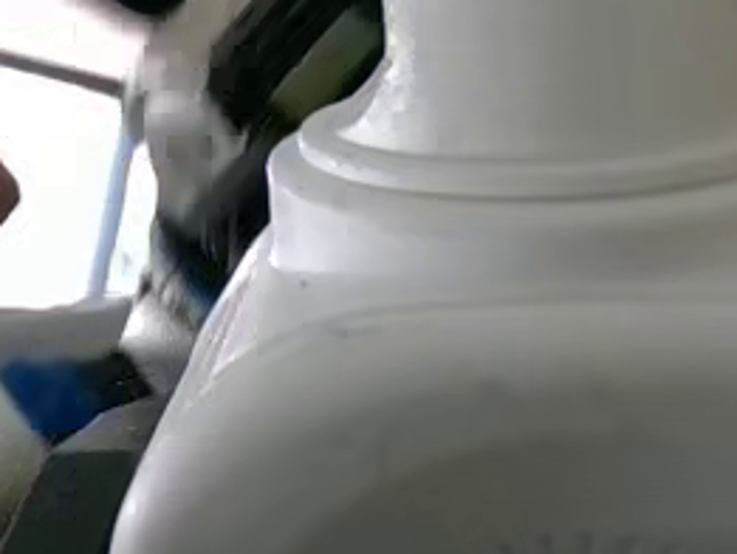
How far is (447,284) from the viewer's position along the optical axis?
64mm

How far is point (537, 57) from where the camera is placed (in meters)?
0.062

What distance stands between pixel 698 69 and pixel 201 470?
3.6 cm

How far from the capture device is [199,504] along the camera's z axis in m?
0.061

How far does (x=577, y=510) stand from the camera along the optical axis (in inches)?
2.40

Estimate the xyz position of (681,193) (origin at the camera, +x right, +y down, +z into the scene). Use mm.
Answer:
(18, -5, 62)

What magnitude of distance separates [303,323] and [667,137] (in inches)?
0.93

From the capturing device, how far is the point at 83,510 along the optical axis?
0.077 metres

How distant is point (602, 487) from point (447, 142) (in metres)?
0.022

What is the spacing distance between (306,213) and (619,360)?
0.074 feet

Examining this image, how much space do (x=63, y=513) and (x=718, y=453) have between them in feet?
0.145

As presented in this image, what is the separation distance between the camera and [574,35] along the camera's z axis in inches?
2.42

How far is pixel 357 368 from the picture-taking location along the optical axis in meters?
0.060

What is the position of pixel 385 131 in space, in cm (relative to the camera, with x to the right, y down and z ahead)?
(0.1, -0.9, 6.9)

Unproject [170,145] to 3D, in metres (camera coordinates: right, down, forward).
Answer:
(-0.035, -0.023, 0.201)

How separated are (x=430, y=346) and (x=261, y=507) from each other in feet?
0.042

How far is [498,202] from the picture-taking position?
0.063 meters

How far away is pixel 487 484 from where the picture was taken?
0.060 metres
